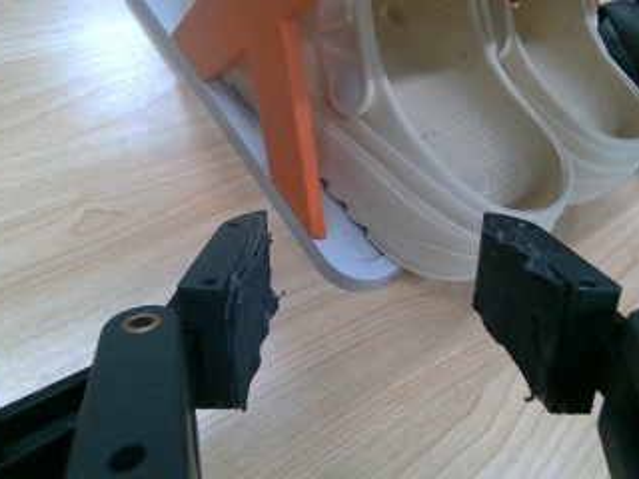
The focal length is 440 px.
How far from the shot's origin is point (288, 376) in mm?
175

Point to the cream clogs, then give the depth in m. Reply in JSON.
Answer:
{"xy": [468, 130], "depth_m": 0.210}

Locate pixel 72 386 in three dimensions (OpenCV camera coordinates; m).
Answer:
(-0.038, 0.023, 0.068)

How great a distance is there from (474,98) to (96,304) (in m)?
0.193

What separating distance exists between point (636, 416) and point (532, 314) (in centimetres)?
2.3

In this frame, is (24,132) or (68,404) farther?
(24,132)

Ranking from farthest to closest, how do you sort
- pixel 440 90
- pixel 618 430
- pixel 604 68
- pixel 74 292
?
pixel 604 68, pixel 440 90, pixel 74 292, pixel 618 430

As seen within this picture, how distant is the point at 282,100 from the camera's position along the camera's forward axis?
17.1 centimetres

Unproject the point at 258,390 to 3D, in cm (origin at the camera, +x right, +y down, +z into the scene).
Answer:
(-2.4, 5.9, 17.0)

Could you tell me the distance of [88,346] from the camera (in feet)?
0.535

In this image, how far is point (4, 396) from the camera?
14.9 cm

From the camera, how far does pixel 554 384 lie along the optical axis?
7.6 cm

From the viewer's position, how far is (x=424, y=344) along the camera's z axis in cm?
19.7

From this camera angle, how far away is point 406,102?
0.710 ft

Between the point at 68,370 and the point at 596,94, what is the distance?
299 millimetres

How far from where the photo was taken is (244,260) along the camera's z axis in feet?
0.279

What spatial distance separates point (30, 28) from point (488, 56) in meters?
0.237

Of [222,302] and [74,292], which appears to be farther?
[74,292]
